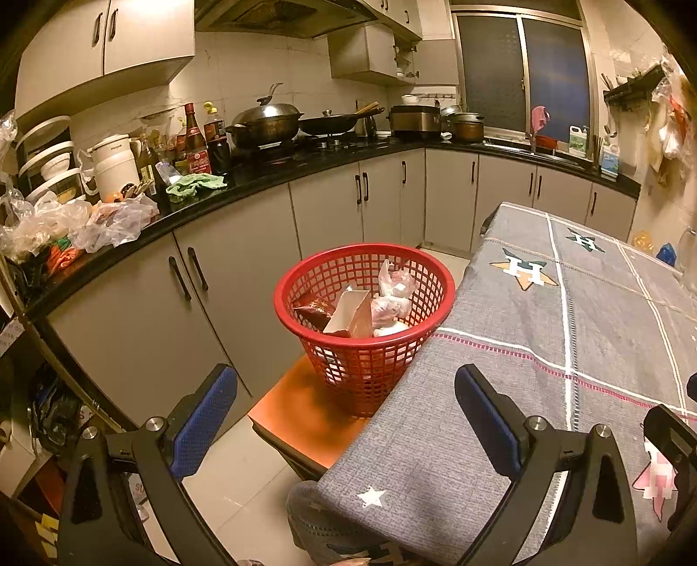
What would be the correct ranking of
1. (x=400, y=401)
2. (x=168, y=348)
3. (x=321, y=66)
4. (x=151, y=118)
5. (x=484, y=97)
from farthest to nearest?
1. (x=484, y=97)
2. (x=321, y=66)
3. (x=151, y=118)
4. (x=168, y=348)
5. (x=400, y=401)

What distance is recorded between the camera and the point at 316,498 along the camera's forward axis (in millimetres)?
133

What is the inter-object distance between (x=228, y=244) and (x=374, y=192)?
76.3cm

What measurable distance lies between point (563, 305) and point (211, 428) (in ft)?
1.17

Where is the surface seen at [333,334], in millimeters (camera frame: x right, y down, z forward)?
(-12, 40, 237)

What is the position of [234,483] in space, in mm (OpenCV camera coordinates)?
(-388, 676, 688)

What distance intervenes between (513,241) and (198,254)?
2.294 ft

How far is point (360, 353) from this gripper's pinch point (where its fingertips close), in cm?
11.3

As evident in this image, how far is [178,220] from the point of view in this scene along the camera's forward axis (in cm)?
53.1

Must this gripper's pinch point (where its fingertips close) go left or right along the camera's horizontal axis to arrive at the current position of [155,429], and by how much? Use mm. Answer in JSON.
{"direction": "left", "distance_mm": 59}

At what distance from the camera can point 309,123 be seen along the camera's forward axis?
112.8 cm

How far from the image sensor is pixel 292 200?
816 millimetres

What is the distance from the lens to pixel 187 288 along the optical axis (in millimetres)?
608

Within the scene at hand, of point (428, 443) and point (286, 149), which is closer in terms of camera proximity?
point (428, 443)

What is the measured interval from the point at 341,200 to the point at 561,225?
30.97 inches

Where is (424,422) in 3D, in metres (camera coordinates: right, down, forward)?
(0.054, 0.093, 0.165)

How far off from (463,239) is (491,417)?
180.7cm

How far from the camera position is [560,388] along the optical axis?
163mm

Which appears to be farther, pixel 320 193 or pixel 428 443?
pixel 320 193

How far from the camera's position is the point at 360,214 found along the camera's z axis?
3.766ft

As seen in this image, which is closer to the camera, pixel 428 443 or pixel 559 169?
pixel 428 443

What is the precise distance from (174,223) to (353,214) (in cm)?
74.8

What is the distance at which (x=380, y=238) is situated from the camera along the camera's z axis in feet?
4.47

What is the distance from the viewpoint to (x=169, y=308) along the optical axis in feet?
1.89

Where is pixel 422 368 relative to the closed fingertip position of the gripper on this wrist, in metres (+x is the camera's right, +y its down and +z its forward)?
(0.062, 0.029, 0.074)

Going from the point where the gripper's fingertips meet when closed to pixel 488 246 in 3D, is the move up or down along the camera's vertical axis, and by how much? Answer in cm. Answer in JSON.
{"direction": "up", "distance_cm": 10.2}

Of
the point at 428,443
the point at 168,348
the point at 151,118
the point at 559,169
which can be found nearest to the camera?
the point at 428,443
